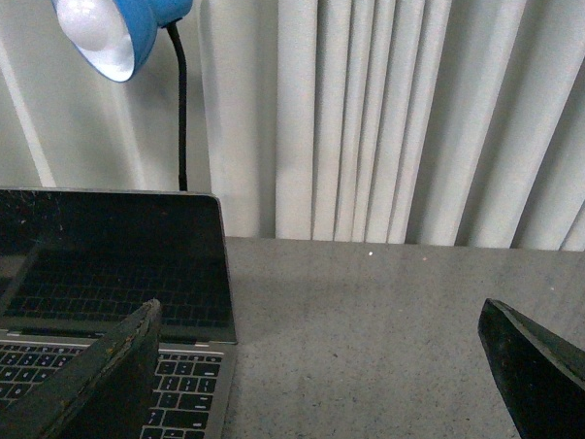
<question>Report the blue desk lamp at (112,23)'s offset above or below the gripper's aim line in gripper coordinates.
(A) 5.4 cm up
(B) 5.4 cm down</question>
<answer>A</answer>
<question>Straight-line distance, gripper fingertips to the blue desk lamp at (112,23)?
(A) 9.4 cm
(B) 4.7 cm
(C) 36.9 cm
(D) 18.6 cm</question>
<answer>C</answer>
